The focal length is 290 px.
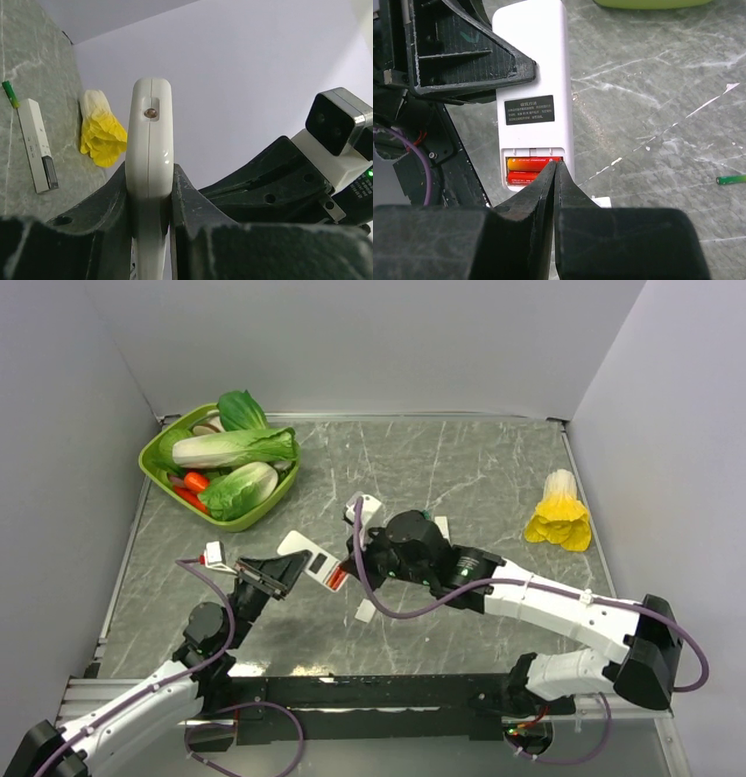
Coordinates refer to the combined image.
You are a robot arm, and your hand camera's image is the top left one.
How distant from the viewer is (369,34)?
3.188 feet

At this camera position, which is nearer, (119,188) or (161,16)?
(119,188)

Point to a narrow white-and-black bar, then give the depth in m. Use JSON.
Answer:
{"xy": [36, 143], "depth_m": 0.433}

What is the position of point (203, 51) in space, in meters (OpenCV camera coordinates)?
(0.052, -0.278, 0.903)

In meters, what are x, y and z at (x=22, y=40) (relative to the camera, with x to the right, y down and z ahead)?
(-0.326, -0.198, 0.544)

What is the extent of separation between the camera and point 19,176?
15.55 inches

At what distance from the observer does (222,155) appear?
0.85 meters

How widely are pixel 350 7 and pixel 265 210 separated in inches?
37.64

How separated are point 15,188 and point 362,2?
115.1 cm

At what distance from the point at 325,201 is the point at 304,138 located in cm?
5.6

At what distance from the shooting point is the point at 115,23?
90.0cm

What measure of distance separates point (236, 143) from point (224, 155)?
49 millimetres

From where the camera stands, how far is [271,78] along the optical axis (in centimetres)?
88.4

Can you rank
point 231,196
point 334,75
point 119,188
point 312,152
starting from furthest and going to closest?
point 334,75 → point 312,152 → point 231,196 → point 119,188

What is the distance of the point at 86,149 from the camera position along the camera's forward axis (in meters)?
0.68

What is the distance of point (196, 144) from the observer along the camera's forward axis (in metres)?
0.85

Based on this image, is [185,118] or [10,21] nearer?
[10,21]

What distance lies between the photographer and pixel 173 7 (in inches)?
36.38
